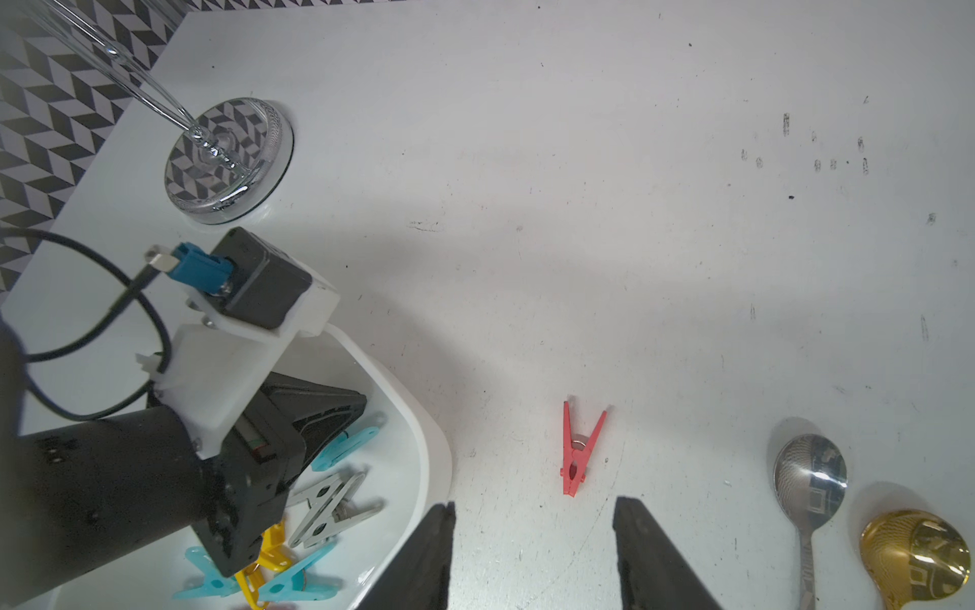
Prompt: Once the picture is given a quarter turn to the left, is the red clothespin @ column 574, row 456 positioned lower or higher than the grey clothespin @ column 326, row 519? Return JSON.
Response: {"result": "higher"}

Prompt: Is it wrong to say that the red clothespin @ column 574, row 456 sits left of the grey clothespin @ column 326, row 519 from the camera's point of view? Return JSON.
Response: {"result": "yes"}

